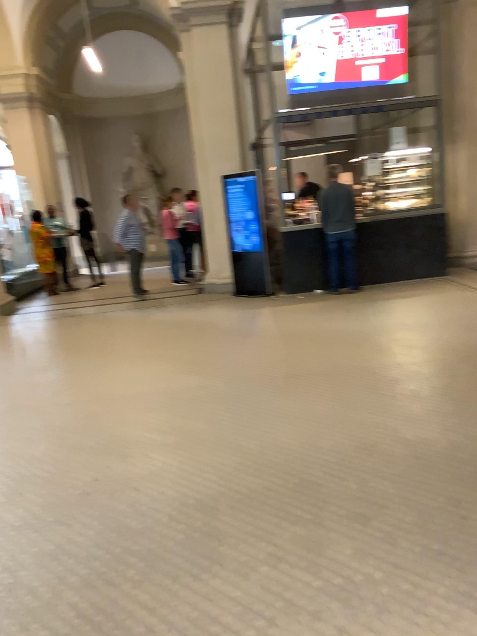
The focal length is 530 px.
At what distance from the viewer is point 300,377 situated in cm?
423

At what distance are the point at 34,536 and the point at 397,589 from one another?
1648 mm

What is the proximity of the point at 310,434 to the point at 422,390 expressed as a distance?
1015 mm

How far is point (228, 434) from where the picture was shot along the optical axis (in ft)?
11.0

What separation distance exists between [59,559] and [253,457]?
45.4 inches

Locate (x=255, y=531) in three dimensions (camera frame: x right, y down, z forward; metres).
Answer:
(0.07, 0.96, 2.36)

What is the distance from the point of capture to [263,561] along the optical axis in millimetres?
2164

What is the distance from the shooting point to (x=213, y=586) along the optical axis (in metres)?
2.06

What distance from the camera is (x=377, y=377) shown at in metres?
4.06

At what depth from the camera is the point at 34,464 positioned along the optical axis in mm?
3242

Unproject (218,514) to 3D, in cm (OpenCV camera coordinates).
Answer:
(-10, 94, 252)

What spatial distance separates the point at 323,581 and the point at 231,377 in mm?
2443

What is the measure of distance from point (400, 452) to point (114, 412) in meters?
2.07

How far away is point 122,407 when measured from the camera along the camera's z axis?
13.1ft

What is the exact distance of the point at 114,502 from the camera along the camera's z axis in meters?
2.72

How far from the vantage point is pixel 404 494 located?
99.2 inches

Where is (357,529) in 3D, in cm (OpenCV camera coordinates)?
(52, 93, 230)
